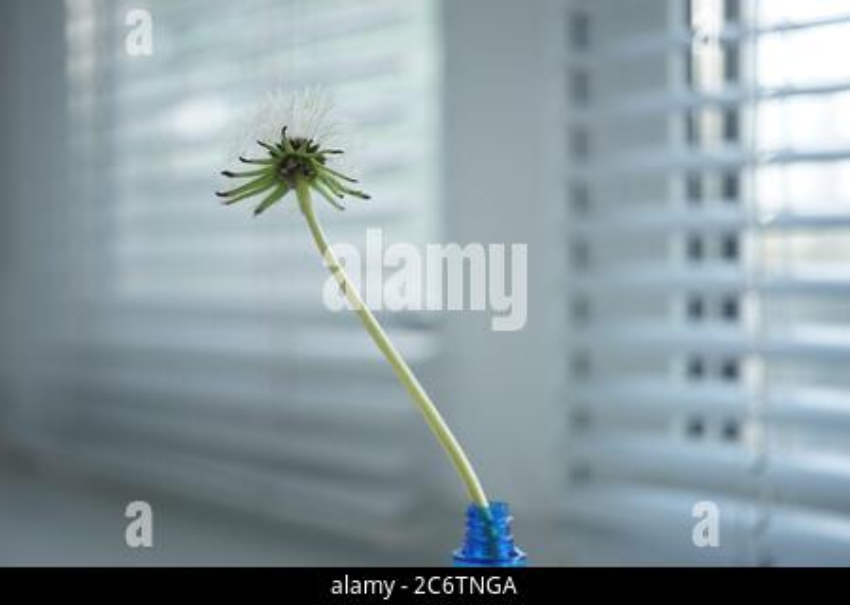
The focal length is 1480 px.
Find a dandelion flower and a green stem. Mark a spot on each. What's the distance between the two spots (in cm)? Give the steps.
Dandelion flower: pixel (316, 174), depth ~ 37.7 cm
Green stem: pixel (393, 358), depth ~ 39.4 cm
Offset in the image plane ~ 5.1 cm
Depth offset = 39.4 - 37.7 = 1.7 cm
Distance = sqrt(offset in the image plane**2 + depth offset**2) = sqrt(5.1**2 + 1.7**2) = 5.4 cm
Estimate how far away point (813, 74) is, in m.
0.507
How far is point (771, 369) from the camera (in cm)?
52.3
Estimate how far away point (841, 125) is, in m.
0.505
